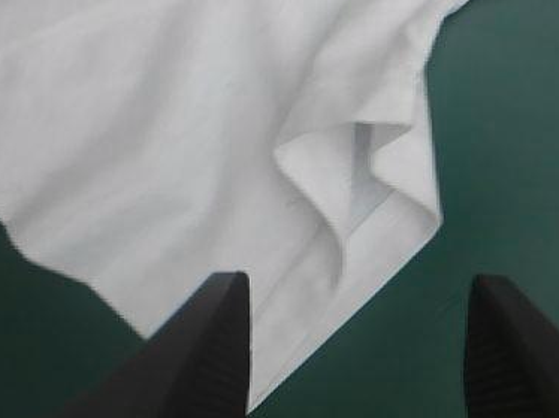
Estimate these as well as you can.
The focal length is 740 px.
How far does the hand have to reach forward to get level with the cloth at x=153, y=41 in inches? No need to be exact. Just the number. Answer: 7
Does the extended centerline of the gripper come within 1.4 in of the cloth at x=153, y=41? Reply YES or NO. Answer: NO
